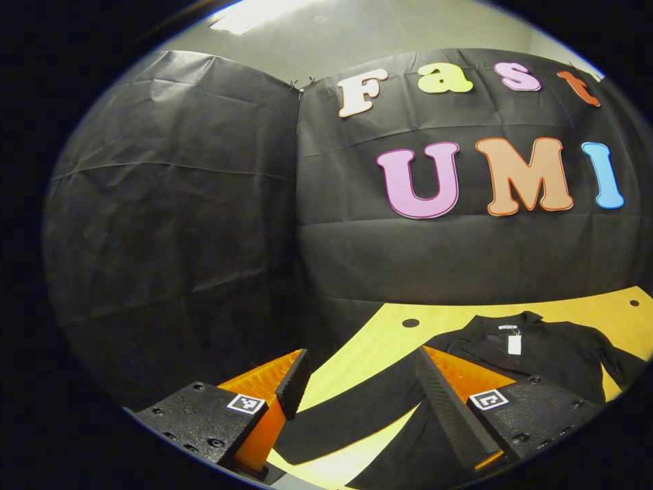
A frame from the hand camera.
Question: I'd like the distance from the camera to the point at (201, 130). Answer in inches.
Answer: 21.0

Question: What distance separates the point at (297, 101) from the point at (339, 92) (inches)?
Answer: 11.1

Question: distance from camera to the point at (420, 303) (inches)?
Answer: 26.3

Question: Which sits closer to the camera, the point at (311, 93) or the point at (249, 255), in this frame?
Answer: point at (249, 255)

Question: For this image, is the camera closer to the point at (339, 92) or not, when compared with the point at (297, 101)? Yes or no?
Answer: Yes

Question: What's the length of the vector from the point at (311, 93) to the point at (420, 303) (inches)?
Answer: 51.8

